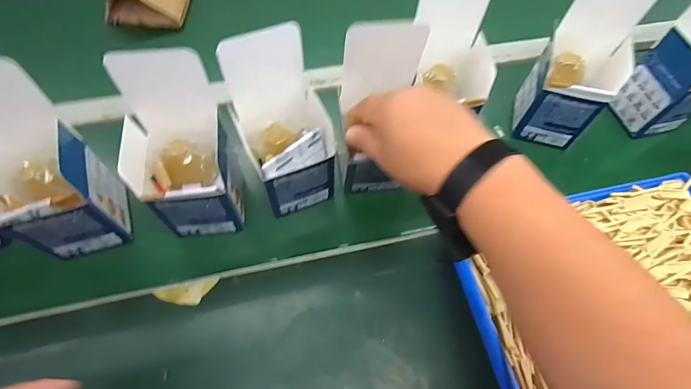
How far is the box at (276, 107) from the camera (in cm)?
39.5
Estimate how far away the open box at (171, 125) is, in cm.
37.8
